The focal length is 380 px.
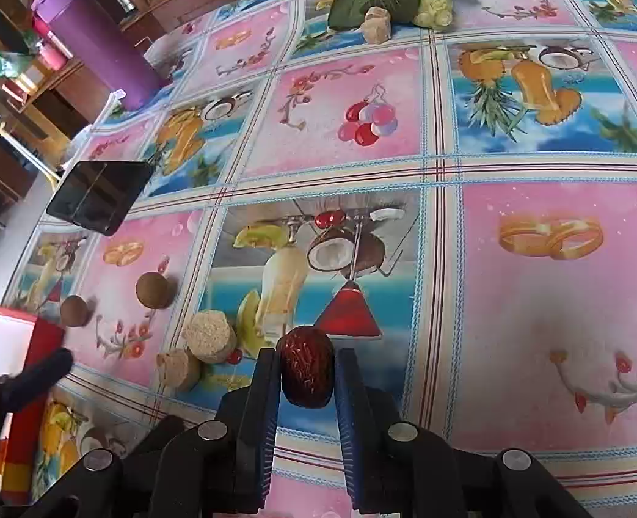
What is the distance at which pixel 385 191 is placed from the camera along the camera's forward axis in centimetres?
20.1

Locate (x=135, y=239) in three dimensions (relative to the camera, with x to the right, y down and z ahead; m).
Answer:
(-0.144, -0.016, 0.273)

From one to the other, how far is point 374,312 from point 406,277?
23mm

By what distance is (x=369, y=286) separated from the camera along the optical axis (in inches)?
7.02

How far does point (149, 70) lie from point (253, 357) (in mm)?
410

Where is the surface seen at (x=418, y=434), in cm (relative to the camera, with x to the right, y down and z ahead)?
(2.4, 4.0, 7.8)

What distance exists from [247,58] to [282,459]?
0.377 m

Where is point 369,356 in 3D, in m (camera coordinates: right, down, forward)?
(0.023, 0.043, 0.161)

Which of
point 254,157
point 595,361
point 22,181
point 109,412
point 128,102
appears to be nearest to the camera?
point 595,361

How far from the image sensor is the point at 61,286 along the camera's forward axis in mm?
296

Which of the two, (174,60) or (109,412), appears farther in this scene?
(174,60)

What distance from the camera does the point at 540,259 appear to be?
0.493 ft

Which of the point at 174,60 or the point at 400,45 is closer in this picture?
the point at 400,45

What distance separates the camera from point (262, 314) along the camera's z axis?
0.638 ft

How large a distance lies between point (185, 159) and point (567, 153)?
0.285 meters

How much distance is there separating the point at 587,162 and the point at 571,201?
31 millimetres

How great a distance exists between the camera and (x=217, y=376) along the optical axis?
186 mm

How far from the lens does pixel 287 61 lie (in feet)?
1.049

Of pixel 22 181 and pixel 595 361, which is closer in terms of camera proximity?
pixel 595 361

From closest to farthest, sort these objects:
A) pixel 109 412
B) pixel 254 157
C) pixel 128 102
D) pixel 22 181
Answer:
pixel 109 412, pixel 254 157, pixel 128 102, pixel 22 181

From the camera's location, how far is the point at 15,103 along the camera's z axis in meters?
1.389

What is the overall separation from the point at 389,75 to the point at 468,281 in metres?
0.173

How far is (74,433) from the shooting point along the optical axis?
20.4 cm
